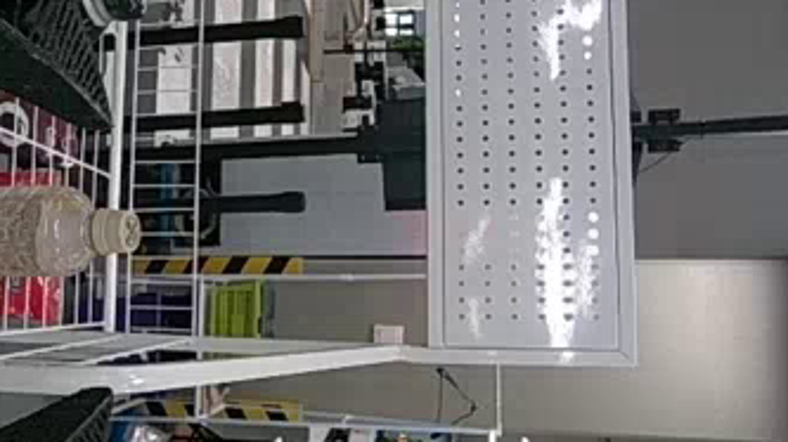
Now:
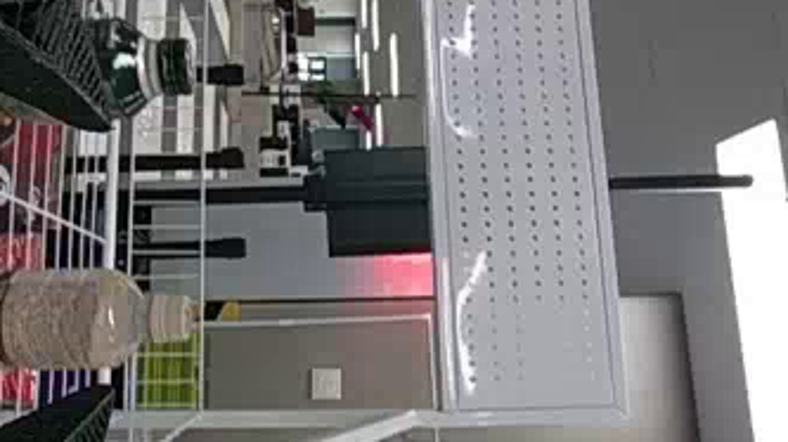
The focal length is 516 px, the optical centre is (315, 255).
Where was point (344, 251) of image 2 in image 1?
[400, 205]
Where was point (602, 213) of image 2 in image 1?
[621, 141]
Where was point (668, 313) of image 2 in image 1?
[783, 276]
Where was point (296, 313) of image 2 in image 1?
[361, 269]
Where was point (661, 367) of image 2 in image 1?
[770, 339]
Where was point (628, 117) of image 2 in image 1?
[750, 52]
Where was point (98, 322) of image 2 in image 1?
[42, 232]
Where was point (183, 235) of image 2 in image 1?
[251, 191]
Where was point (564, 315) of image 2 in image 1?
[568, 252]
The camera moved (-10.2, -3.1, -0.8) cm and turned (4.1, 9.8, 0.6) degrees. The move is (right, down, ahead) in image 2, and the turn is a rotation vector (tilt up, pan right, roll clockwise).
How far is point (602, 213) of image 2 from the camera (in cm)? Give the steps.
Same point in image 1: (621, 141)
Lens distortion: small
Without the rotation = (621, 141) rotated by (-4.1, -9.8, -0.6) degrees = (508, 184)
Parallax in x = 508 - 602 = -94 px
Pixels from centre = 508 - 315 = 193 px
Depth = (focal length * move right - pixels from centre * move ahead) / parallax = (516 * (-10.2) - 193 * (-0.8)) / (-94) = (-5263.2 - (-154.4)) / (-94) = -5108.8 / (-94) = 54.3 cm
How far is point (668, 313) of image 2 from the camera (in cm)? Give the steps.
Same point in image 1: (783, 276)
Lens distortion: small
Without the rotation = (783, 276) rotated by (-4.1, -9.8, -0.6) degrees = (645, 304)
Parallax in x = 645 - 668 = -23 px
Pixels from centre = 645 - 315 = 330 px
Depth = (focal length * move right - pixels from centre * move ahead) / parallax = (516 * (-10.2) - 330 * (-0.8)) / (-23) = (-5263.2 - (-264)) / (-23) = -4999.2 / (-23) = 217.4 cm
